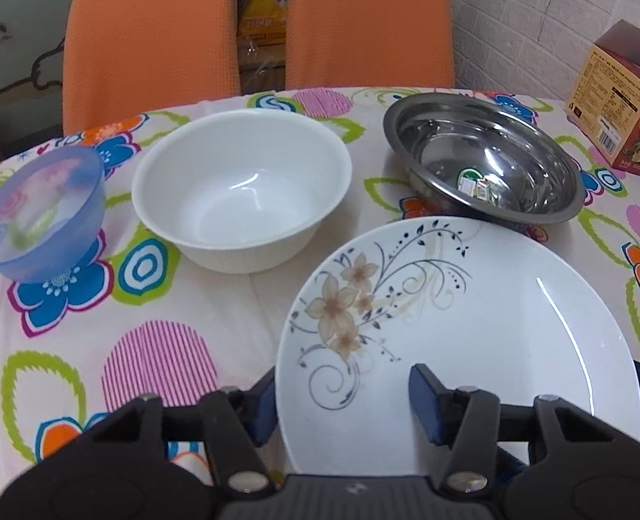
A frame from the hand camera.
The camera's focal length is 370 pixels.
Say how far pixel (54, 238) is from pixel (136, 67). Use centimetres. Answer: ~60.1 cm.
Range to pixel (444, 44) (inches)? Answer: ~27.6 in.
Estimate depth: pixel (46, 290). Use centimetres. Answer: ~18.7 cm.
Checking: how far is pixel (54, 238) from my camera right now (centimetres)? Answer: ~15.8 cm.
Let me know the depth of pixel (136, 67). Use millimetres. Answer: ~587 mm.
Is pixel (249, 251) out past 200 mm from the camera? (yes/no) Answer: No.
